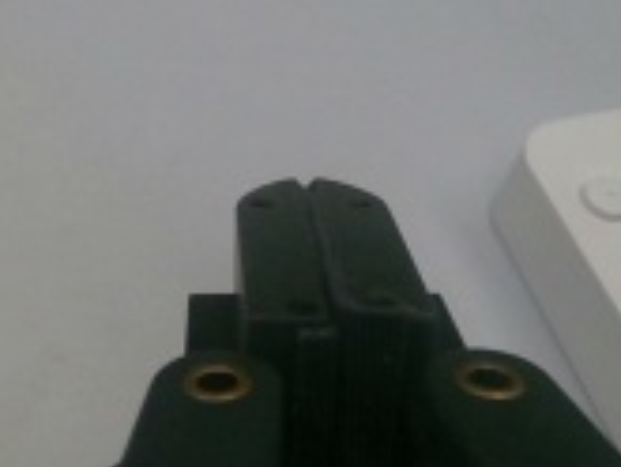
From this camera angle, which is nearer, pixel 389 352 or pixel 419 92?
pixel 389 352

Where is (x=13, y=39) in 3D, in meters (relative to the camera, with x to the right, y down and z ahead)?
(-0.110, -0.072, 0.289)

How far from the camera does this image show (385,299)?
0.261ft

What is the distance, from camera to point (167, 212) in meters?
0.252

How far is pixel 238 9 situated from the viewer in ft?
1.029

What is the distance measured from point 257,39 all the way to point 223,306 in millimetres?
230

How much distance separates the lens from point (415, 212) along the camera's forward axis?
0.264 metres

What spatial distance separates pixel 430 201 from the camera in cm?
26.8

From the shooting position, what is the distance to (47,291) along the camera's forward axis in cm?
23.0

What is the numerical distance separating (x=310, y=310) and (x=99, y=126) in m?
0.207

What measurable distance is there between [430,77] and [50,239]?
14.9 centimetres

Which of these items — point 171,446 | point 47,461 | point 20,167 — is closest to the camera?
point 171,446

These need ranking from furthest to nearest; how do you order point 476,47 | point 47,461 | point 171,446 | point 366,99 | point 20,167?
point 476,47 > point 366,99 > point 20,167 > point 47,461 > point 171,446

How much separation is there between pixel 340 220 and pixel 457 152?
19.4cm

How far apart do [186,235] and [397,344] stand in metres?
0.176

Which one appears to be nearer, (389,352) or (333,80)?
(389,352)

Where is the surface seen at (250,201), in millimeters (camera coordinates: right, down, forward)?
(-8, -4, 103)

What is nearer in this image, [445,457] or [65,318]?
[445,457]

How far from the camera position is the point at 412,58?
1.012 ft

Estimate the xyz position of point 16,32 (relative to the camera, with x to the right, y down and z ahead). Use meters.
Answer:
(-0.109, -0.075, 0.291)

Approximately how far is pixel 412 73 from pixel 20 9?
150mm

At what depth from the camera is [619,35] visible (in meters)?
0.330

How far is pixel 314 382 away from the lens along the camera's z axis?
77 millimetres
